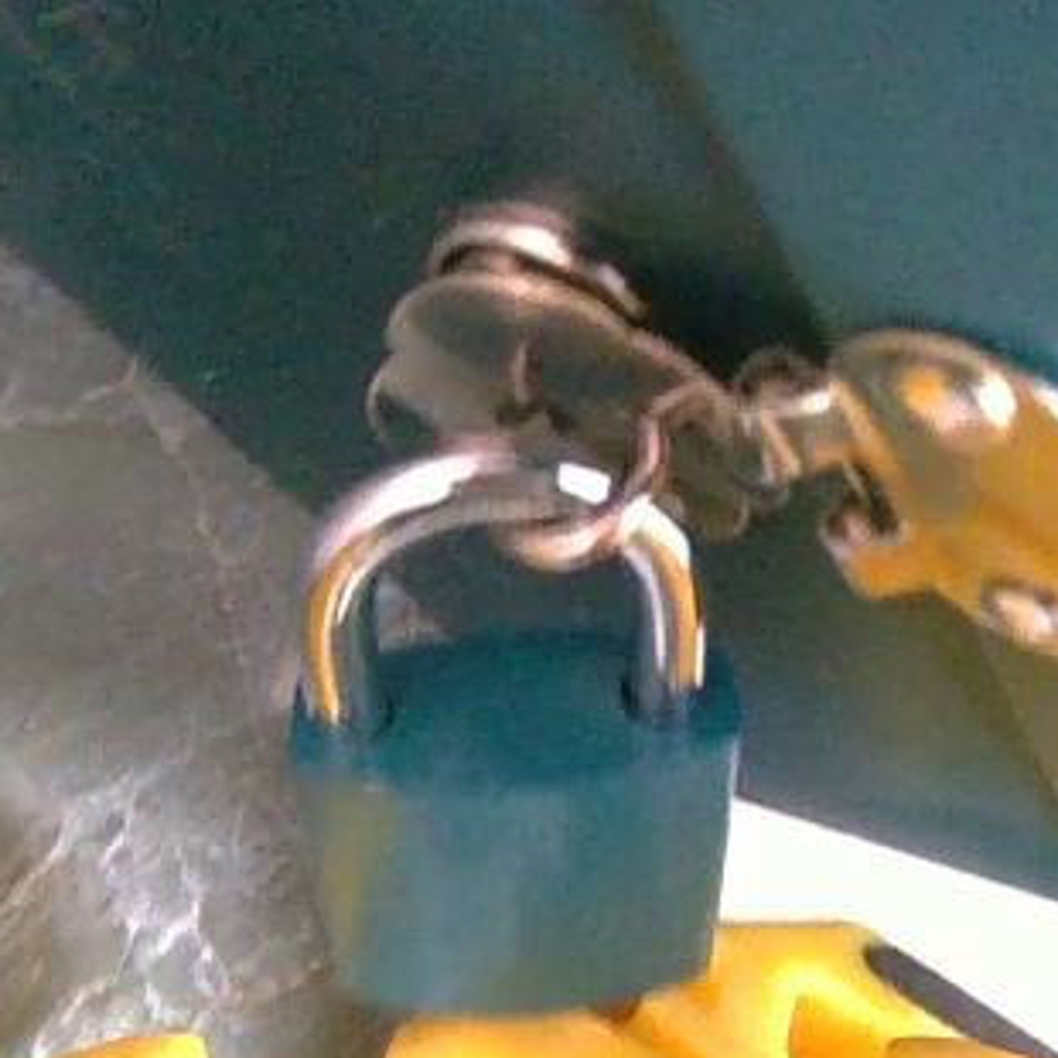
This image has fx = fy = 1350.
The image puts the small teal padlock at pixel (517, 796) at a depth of 0.081 m.
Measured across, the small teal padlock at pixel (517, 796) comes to 0.029 m.
